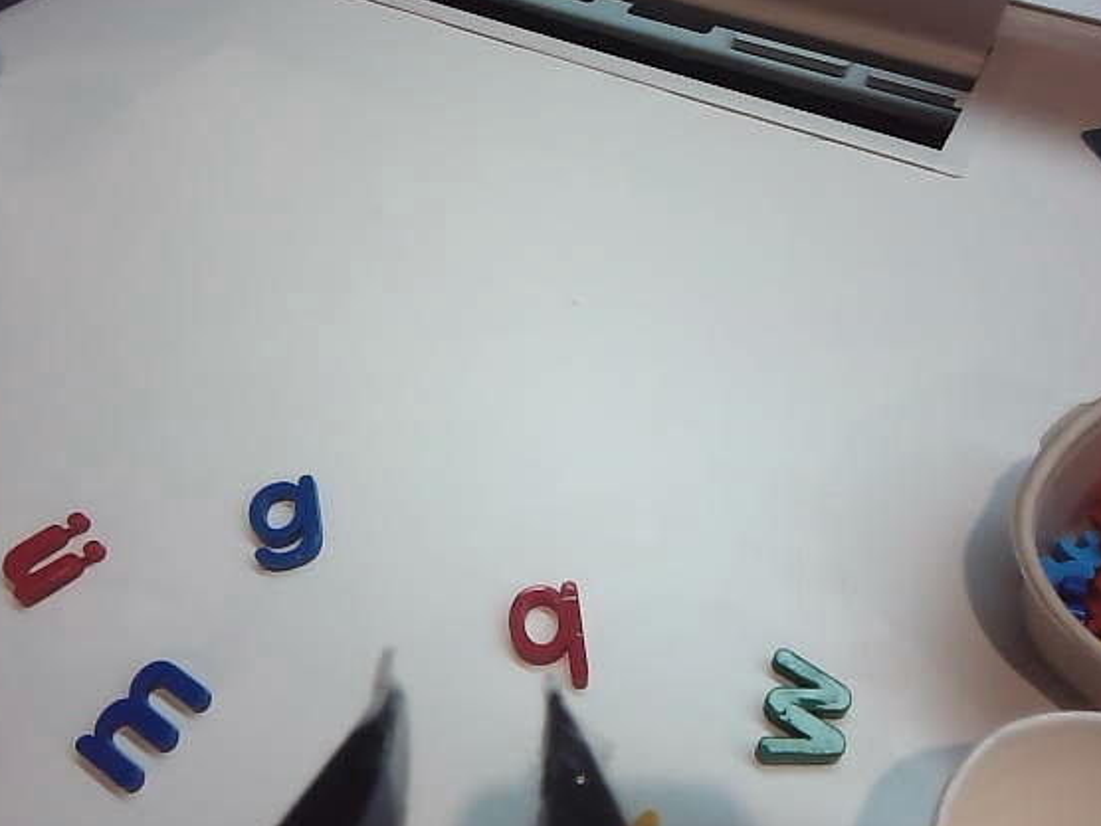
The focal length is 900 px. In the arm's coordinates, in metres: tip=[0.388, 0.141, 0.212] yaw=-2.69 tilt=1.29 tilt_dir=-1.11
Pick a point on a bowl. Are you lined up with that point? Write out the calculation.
Bowl: at (1088, 458)
Going straight down, the gripper lands: below the picture
Error right in the picture ≈ 0.164 m
Error up in the picture ≈ 0.128 m
Picture right, in the arm's axes = (cos(yaw), sin(yaw)) = (cos(-2.69), sin(-2.69)) = (-0.900, -0.436)
Picture up, in the arm's axes = (-sin(yaw), cos(yaw)) = (0.436, -0.900)
Move = error right × picture right + error up × picture up = 0.164 × (-0.900, -0.436) + 0.128 × (0.436, -0.900) = (-0.092, -0.187) m
Target = tip + move = (0.388, 0.141) + (-0.092, -0.187) = (0.296, -0.046) m
Length of the move = √((-0.092)² + (-0.187)²) = 0.208 m
Lined up (within 0.02 m)? 0.208 ≥ 0.02, so no
